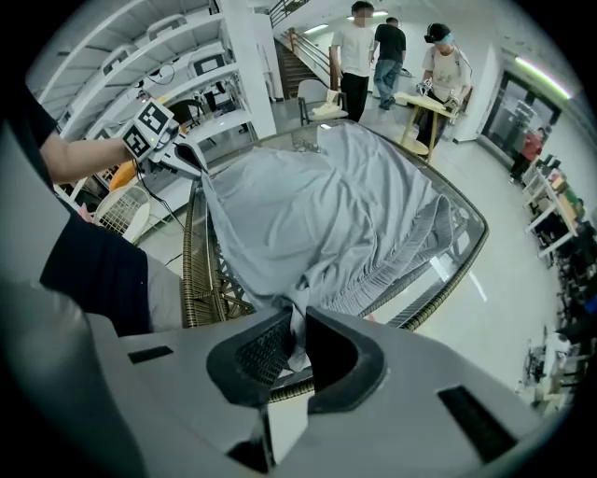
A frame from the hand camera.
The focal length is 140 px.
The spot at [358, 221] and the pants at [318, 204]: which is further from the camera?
The pants at [318, 204] is more distant.
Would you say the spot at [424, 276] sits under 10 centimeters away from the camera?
No.
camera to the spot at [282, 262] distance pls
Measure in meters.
About 0.198 meters from the camera.
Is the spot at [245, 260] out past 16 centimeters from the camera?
Yes.
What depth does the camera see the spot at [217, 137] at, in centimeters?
Roughly 144.9 centimeters from the viewpoint.
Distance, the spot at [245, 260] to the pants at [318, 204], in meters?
Just about 0.151 meters.
